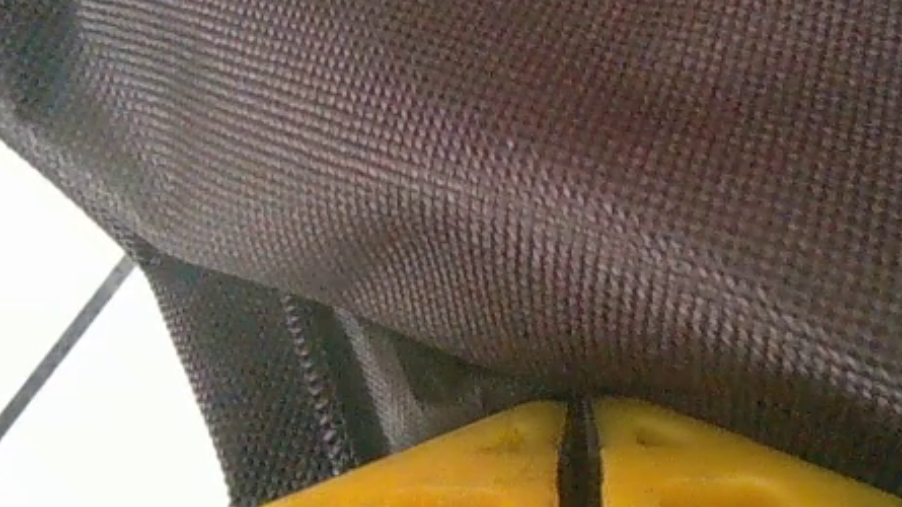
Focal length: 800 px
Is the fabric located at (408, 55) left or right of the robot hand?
left
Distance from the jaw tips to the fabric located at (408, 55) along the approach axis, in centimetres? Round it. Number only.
1
